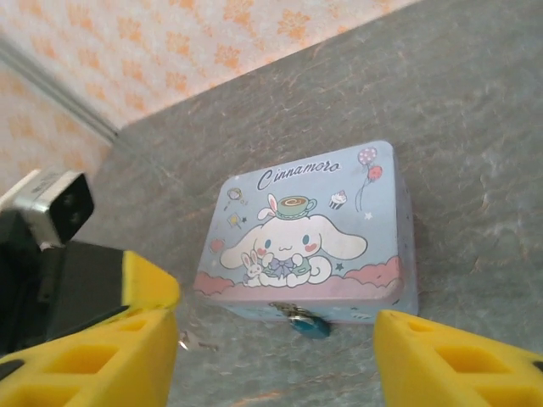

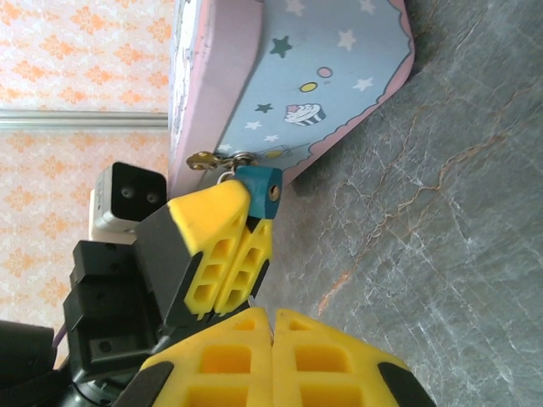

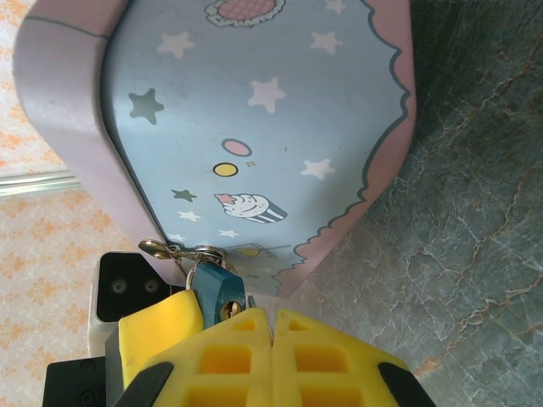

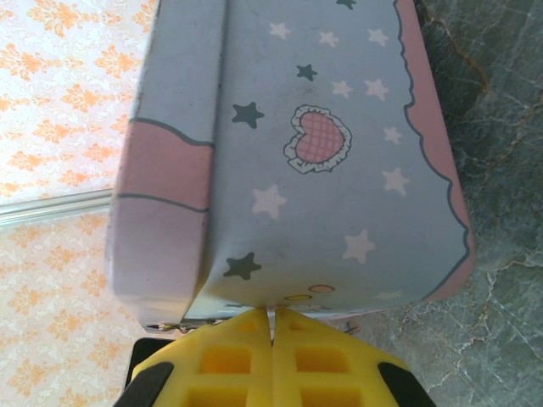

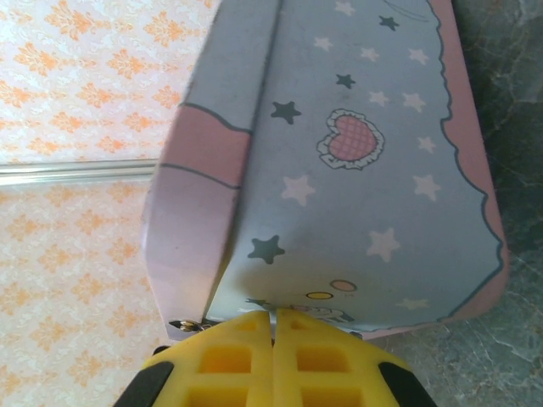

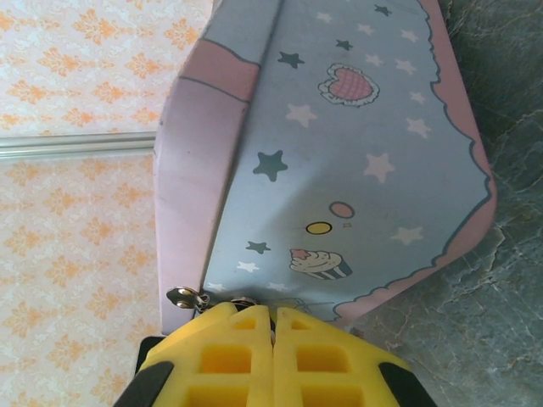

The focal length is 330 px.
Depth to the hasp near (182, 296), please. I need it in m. 0.113
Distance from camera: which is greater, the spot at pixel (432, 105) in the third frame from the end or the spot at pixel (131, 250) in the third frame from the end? spot at pixel (432, 105) in the third frame from the end
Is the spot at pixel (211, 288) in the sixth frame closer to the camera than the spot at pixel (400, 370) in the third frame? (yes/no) No.
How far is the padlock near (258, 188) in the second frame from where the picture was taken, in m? 0.155
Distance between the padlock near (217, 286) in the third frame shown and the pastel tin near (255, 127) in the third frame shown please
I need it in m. 0.062
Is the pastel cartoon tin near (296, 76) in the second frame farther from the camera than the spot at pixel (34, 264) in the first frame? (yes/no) No.
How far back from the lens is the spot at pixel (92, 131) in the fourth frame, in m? 0.612
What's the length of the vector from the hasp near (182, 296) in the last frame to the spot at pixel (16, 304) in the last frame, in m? 0.639
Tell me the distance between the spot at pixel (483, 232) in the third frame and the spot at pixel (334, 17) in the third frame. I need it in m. 0.099
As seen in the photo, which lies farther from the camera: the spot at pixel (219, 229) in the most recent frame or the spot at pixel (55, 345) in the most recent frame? spot at pixel (55, 345) in the most recent frame
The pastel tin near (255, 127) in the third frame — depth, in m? 0.065
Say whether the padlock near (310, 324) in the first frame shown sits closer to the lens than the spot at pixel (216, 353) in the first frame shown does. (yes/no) Yes.
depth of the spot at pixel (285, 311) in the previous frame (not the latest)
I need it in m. 0.087
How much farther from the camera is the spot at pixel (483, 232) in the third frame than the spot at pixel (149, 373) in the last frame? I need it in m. 0.060
